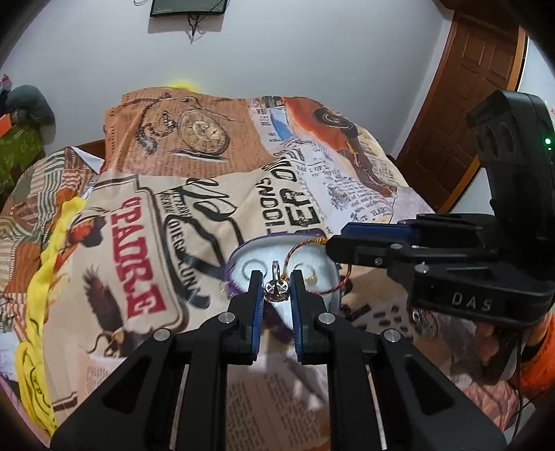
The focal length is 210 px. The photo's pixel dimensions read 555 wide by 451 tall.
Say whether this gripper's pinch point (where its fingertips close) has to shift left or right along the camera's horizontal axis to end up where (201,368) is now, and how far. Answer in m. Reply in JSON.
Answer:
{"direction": "left", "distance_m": 0.023}

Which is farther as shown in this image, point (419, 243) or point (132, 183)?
point (132, 183)

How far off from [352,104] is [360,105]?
0.10m

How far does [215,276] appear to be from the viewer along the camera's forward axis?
190mm

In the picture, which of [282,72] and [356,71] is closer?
[282,72]

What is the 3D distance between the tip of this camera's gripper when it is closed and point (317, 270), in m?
0.07

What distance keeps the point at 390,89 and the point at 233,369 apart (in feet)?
6.79

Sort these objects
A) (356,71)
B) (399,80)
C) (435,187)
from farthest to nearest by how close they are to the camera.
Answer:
1. (435,187)
2. (399,80)
3. (356,71)

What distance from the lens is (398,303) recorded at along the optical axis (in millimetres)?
167

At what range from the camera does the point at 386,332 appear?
0.218ft

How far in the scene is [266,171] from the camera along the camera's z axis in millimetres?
312

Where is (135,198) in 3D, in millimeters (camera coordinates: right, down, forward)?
(-238, -42, 295)

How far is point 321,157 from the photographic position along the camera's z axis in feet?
1.26

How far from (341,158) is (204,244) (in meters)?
0.36

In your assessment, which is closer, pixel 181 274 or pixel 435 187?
pixel 181 274

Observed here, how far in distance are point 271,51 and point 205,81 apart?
0.44 m

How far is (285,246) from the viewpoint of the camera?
0.20 metres

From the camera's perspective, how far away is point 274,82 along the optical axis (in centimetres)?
114.6

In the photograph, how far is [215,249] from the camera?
0.20 meters

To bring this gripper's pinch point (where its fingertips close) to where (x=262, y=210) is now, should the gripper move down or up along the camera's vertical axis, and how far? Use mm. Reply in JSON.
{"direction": "up", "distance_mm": 50}

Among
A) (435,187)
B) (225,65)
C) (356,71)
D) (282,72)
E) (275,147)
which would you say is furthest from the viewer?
(435,187)

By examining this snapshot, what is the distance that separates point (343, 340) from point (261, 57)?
1396mm

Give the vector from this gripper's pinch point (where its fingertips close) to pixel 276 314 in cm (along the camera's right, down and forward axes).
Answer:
(-0.1, 3.4, 2.1)

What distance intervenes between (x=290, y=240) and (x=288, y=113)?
1.863 ft

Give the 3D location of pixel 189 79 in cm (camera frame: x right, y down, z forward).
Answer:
(-51.6, -83.5, 94.6)

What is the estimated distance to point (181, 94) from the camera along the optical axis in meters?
0.45

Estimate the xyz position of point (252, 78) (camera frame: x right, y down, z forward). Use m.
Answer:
(-0.162, -0.890, 1.083)
